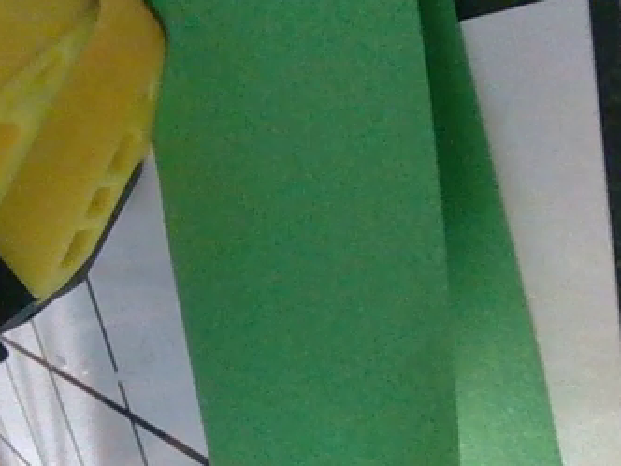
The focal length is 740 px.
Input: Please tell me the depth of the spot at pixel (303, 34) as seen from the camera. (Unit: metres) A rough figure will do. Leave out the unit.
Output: 0.11
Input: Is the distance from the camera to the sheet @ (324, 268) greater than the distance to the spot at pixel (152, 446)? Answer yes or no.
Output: No
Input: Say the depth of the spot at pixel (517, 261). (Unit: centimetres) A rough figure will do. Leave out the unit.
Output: 9
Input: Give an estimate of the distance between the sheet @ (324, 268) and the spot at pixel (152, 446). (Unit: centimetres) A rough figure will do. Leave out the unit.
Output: 15
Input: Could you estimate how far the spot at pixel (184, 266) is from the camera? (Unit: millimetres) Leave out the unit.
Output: 176
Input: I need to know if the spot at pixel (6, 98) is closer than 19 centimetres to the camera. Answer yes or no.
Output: Yes
